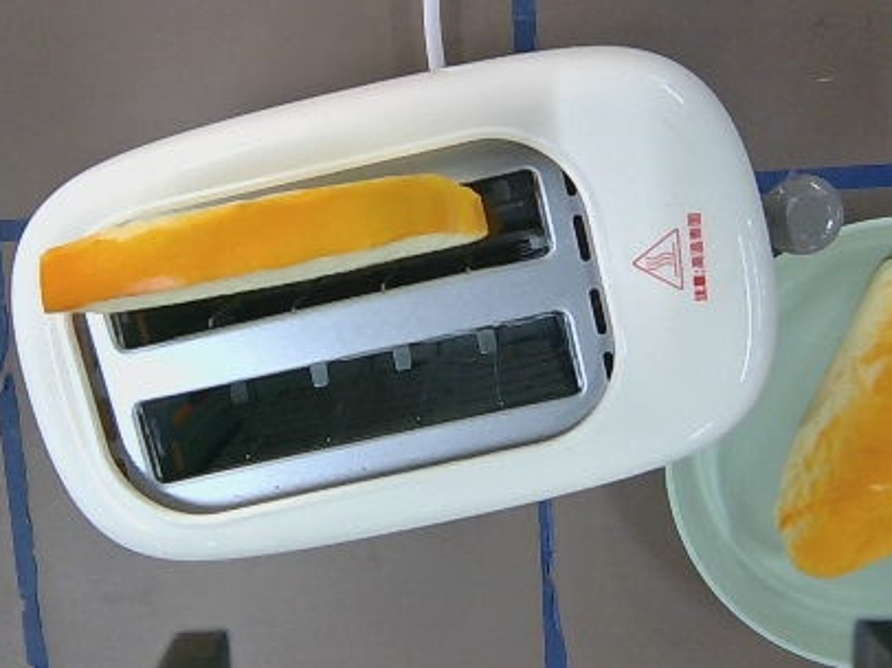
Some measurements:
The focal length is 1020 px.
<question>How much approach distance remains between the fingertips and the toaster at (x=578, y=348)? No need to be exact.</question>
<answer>The approach-axis offset between the TCP and the toaster at (x=578, y=348) is 14 centimetres.</answer>
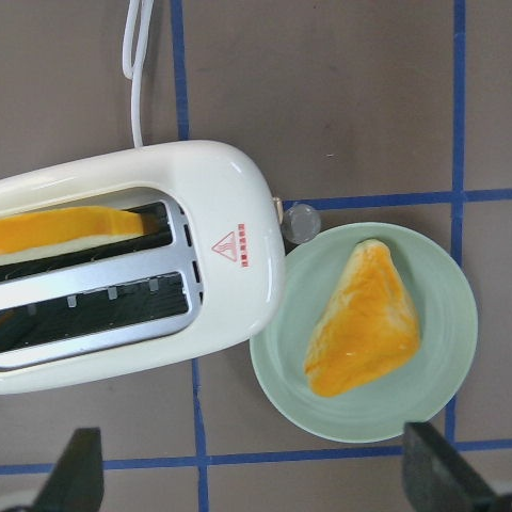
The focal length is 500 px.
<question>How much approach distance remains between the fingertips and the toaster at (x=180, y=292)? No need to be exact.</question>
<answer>The approach-axis offset between the TCP and the toaster at (x=180, y=292) is 15 centimetres.</answer>
